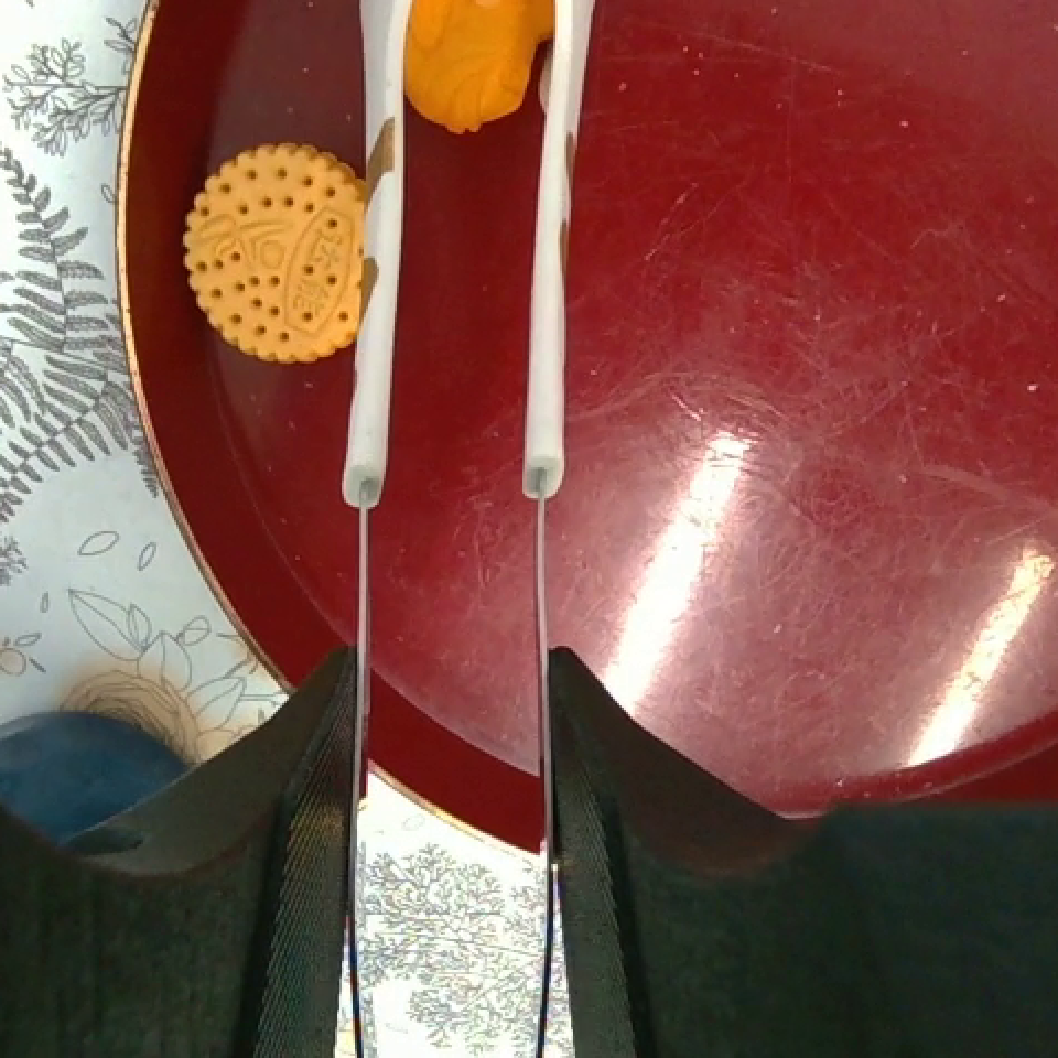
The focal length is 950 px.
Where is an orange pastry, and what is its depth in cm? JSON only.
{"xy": [278, 214], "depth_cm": 21.1}
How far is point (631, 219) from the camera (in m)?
0.220
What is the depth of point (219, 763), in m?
0.097
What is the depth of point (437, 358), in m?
0.231
